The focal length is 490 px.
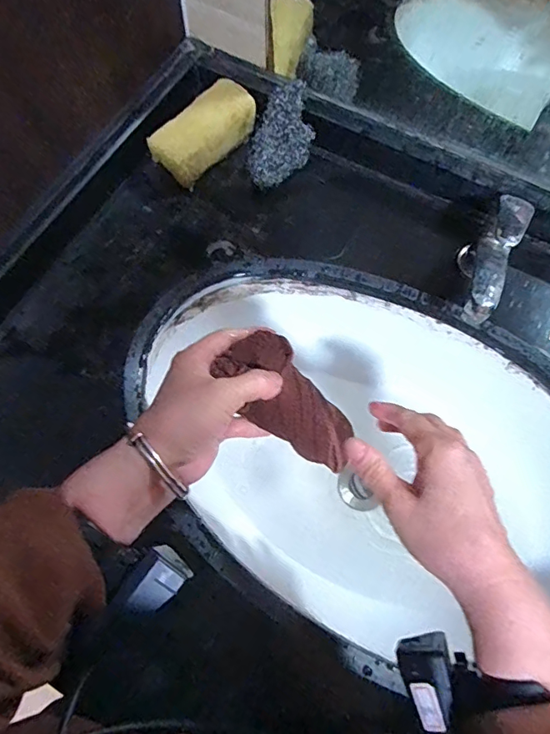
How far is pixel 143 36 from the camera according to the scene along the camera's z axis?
0.487m

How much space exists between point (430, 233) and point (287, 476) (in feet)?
1.035

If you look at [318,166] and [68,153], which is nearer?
[68,153]

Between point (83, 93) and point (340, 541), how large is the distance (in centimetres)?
52.3

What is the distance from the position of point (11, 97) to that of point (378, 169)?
1.122ft

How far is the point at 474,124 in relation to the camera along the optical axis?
45.7 cm

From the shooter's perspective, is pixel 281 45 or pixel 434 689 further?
pixel 281 45

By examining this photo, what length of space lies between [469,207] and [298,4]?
0.327 m

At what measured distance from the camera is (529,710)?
0.231 metres

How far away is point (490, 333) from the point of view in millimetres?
482

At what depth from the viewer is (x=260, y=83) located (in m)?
0.531

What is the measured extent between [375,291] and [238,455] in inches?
9.60

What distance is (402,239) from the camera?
1.692 feet

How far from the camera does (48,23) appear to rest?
383 millimetres

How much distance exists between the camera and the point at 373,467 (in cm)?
31.8

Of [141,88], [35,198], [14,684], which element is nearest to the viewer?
[14,684]

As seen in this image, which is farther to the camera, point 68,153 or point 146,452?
point 68,153

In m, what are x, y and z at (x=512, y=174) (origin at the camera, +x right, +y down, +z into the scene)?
(0.227, -0.184, 0.465)

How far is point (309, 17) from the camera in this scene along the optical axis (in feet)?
1.913

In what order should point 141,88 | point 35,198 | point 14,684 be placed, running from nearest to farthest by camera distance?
point 14,684, point 35,198, point 141,88

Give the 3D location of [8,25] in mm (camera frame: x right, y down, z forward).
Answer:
(-192, -246, 349)

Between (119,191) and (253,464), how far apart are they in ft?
1.117

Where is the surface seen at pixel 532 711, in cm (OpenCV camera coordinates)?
(12.2, 16.3, 23.0)
